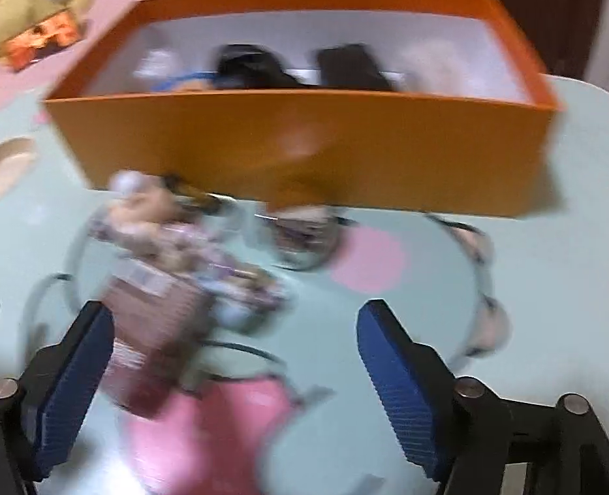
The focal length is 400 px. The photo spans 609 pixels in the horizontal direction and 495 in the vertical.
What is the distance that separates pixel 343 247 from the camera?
185 mm

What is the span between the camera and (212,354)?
0.518 feet

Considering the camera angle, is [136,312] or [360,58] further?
[360,58]

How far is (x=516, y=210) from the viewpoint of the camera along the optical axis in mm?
182

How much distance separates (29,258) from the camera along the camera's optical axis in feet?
0.62

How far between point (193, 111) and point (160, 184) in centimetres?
4.5

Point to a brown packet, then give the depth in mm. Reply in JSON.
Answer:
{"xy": [156, 319], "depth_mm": 145}

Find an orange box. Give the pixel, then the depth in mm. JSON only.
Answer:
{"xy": [299, 149], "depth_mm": 166}

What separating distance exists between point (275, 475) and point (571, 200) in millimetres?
202

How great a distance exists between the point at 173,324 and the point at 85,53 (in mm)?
164

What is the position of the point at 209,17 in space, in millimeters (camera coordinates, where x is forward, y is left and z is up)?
(235, 60, 155)

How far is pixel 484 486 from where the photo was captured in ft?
0.18

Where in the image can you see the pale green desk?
[580, 280]

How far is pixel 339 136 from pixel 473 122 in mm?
55

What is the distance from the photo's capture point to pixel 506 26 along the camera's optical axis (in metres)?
0.18

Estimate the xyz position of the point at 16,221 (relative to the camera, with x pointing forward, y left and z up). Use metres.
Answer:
(0.205, 0.178, 0.012)

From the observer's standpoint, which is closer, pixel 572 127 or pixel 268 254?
pixel 268 254

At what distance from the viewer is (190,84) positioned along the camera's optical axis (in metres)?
0.21

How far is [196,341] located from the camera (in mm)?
159

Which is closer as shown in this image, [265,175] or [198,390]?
[198,390]
